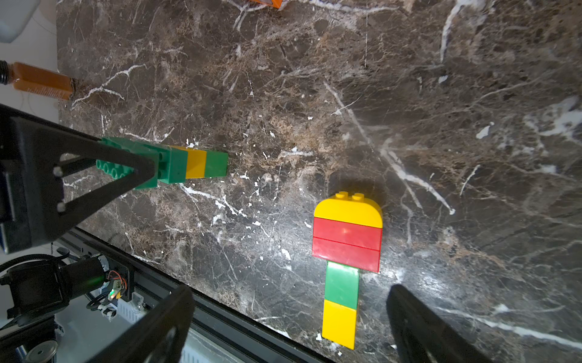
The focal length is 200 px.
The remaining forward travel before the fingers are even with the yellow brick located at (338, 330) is 5.6 centimeters.
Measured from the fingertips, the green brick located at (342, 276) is 11.9 centimeters away.
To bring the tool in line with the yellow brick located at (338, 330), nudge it right.
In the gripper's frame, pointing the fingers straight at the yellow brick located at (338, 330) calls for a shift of 4.7 centimeters right and 12.6 centimeters down.
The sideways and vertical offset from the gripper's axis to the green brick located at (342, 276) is 4.9 centimeters right and 7.8 centimeters down.
